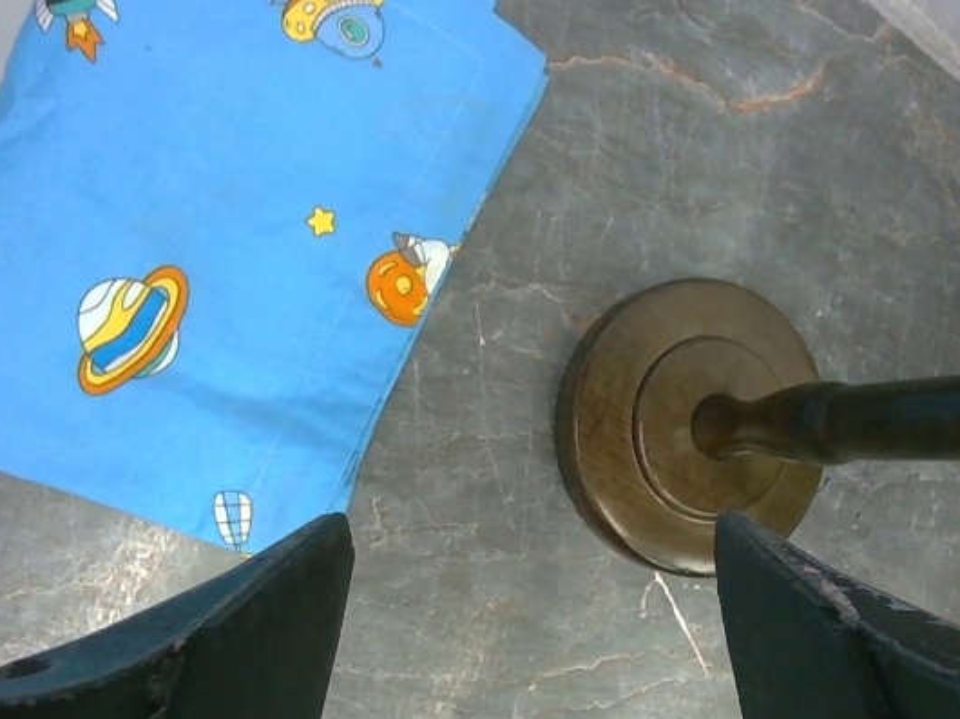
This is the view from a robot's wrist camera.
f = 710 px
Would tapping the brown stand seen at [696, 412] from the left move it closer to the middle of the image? no
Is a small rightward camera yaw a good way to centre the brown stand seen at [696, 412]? yes
